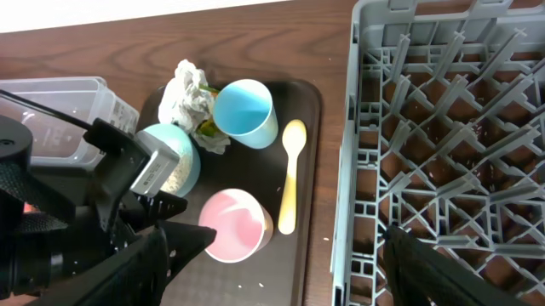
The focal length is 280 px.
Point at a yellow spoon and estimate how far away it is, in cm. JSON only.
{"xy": [294, 136], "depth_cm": 39.2}
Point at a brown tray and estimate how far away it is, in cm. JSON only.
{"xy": [213, 283], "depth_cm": 36.4}
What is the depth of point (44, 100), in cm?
49.6
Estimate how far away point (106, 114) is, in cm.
41.1
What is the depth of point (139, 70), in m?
0.523
